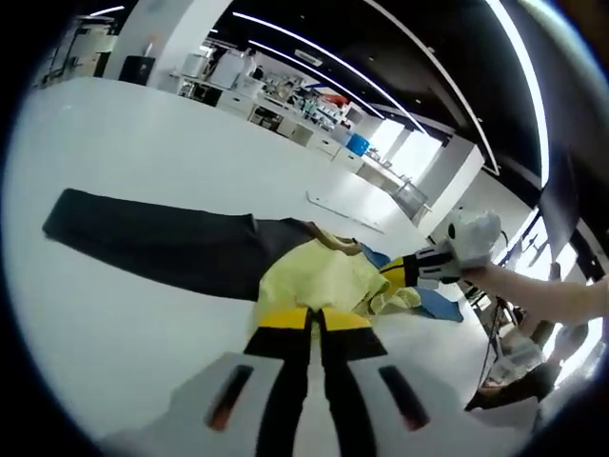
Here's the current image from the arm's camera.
Q1. For this image, determine the depth of the pale flat strip at (x=343, y=211). Reply in plain English.
A1. Roughly 22.3 in from the viewpoint.

Q2. Quick one: the spot at (x=429, y=127) nearer the lens than the spot at (x=301, y=261)? Return a boolean.
A2. False

Q3. Report the point-to-point distance between the pale flat strip at (x=343, y=211) and the spot at (x=189, y=148). Reply in plain English.
A3. Roughly 17.6 in in a straight line.

Q4. Find the depth of the spot at (x=189, y=148). Reply in plain English.
A4. That's 15.5 in.

Q5. Say the depth of the spot at (x=321, y=108). Reply in plain English.
A5. Roughly 209.9 in.

Q6. So how far away from us is the spot at (x=349, y=323) in this picture? Reply in plain English.
A6. Estimated at 3.5 in.

Q7. What's the z-distance of the spot at (x=326, y=70) from the camera? Reply in plain English.
A7. Depth: 189.2 in.

